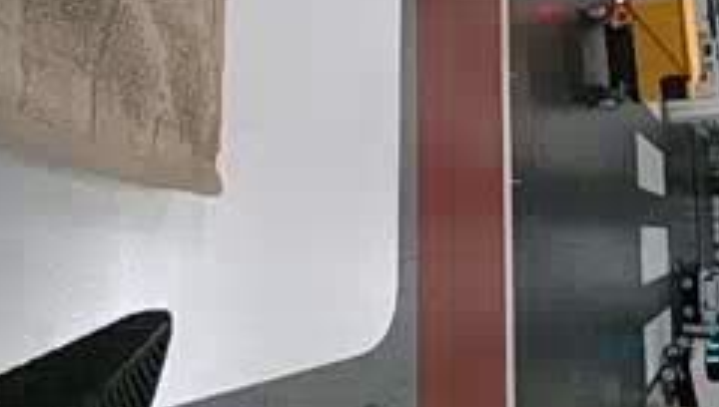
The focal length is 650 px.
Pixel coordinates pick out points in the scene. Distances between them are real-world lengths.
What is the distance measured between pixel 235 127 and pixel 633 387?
5.866 m

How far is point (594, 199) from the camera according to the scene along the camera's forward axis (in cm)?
453.9

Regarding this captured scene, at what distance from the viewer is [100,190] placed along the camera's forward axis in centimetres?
26.9

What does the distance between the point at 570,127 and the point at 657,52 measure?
2.742 feet

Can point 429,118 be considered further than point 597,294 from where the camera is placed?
No

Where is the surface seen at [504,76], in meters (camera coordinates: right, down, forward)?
(0.701, -0.613, 3.038)

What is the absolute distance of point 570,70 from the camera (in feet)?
13.624

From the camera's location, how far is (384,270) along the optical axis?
44.3 cm

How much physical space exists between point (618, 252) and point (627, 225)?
0.489 metres

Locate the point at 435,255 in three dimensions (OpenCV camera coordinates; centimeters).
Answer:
(28.5, 18.8, 239.8)

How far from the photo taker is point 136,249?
282mm

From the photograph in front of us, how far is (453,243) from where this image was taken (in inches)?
99.85

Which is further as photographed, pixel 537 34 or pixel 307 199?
pixel 537 34

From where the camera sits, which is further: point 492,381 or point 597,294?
point 597,294

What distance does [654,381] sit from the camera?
6317 millimetres

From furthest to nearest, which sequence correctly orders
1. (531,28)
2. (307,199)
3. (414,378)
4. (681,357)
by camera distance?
(681,357) > (531,28) > (414,378) > (307,199)

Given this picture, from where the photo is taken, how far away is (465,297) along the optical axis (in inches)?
103.54

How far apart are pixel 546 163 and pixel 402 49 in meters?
1.712

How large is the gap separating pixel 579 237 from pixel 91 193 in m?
4.212

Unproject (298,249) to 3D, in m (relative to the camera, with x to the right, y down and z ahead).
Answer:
(-0.033, 0.025, 0.370)

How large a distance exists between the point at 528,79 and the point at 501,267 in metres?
1.053

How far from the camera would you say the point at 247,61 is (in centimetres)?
33.5

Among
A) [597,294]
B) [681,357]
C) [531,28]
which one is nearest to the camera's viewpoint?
[531,28]
